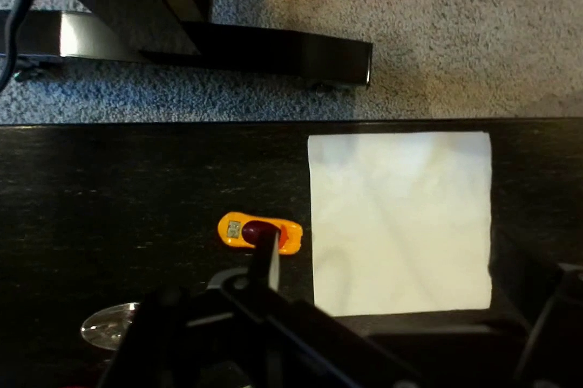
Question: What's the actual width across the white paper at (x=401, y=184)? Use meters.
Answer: 0.17 m

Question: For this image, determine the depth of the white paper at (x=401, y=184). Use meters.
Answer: 0.36 m

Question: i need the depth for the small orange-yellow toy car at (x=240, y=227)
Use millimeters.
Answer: 344 mm

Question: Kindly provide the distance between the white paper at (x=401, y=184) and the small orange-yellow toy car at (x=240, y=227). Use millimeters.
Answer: 149 mm

